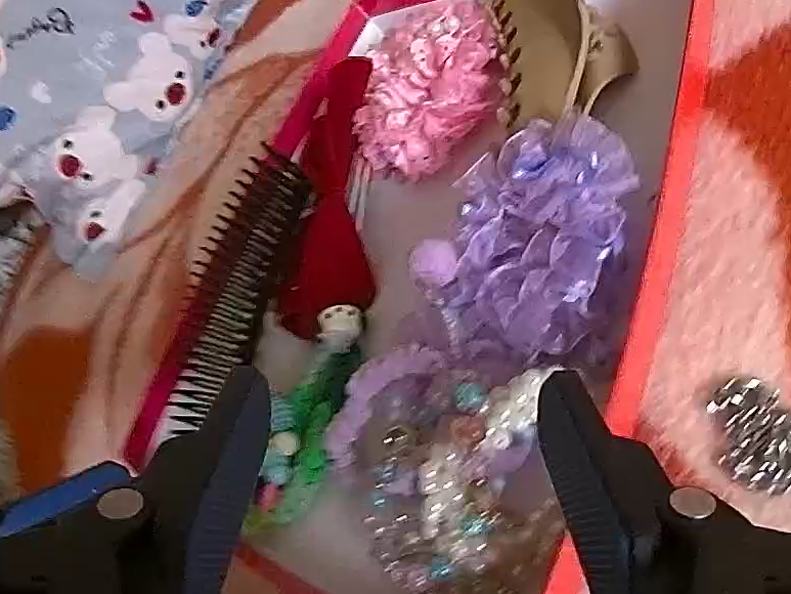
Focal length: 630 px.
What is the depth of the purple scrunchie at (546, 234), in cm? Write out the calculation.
Real size ≈ 8.7 cm
Opposite edges: (459, 366), (613, 131)
Size in the image = √((613 − 459)² + (366 − 131)²) = 281 px
Depth = focal length × real size ÷ size in the image = 630 × 8.7 ÷ 281 = 19.5 cm
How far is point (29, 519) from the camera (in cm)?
18.8
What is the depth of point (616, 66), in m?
0.235
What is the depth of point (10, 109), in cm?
43.8
